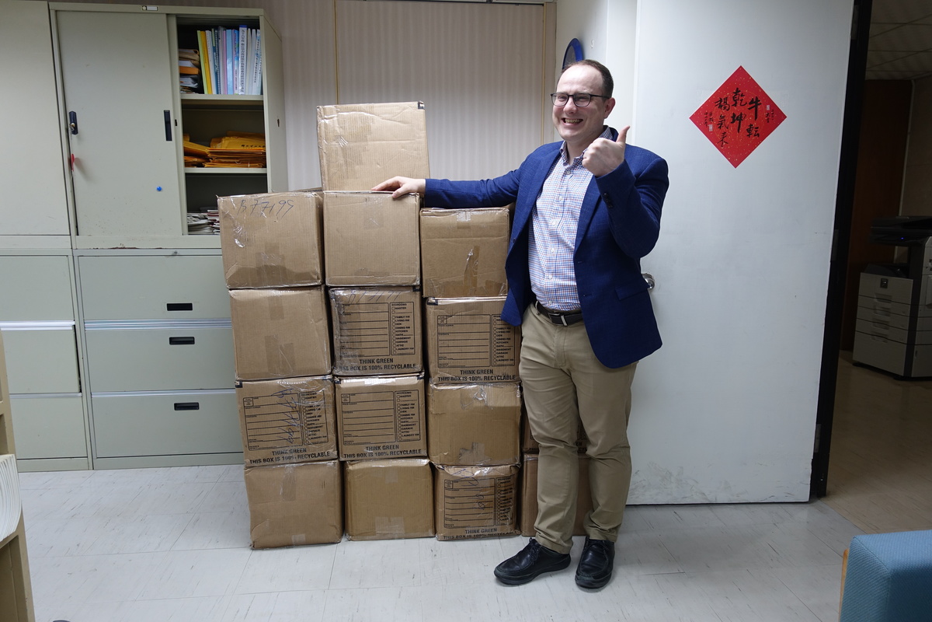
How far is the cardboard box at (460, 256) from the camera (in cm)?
194.1
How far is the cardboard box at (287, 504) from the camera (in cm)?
199.5
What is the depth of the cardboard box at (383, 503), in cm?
204.5
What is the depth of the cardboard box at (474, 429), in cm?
200.2
